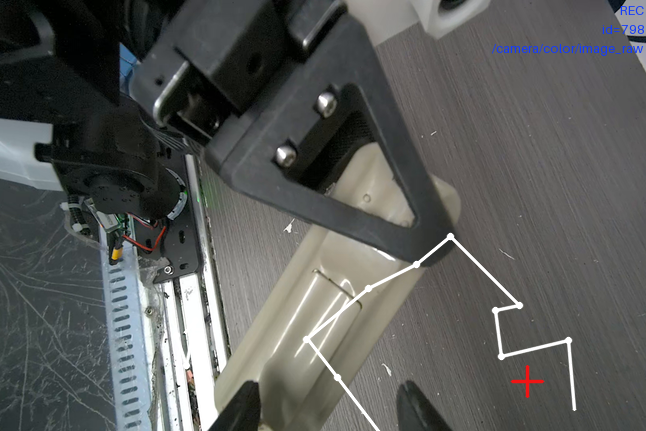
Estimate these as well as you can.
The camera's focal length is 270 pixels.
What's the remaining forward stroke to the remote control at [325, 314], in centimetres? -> approx. 1.9 centimetres
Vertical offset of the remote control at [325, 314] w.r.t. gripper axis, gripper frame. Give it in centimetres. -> up: 1.8 centimetres
